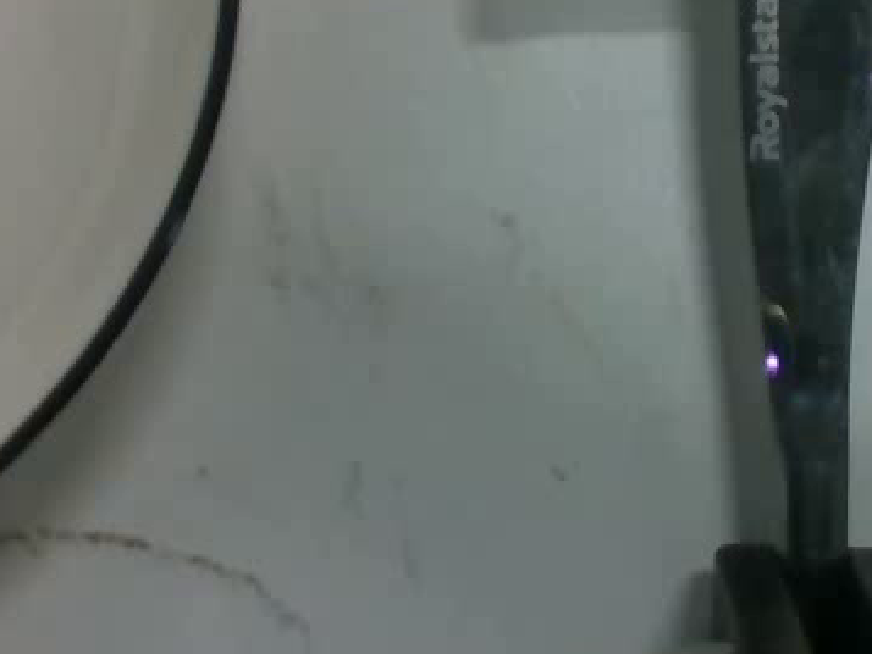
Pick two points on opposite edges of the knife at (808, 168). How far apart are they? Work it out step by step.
Real span ≈ 1.6 cm
Endpoints: (745, 171), (867, 167)
Span in the image = √((867 − 745)² + (171 − 167)²) = 122 px
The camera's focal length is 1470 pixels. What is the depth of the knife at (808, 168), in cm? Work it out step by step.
Distance from the camera = focal length × real span / span in the image = 1470 × 1.6 / 122 = 19.3 cm
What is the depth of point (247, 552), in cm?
20.2
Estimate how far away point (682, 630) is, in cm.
20.4
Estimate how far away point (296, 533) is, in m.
0.20
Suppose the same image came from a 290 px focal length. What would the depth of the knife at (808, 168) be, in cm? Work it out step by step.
Distance from the camera = focal length × real span / span in the image = 290 × 1.6 / 122 = 3.8 cm
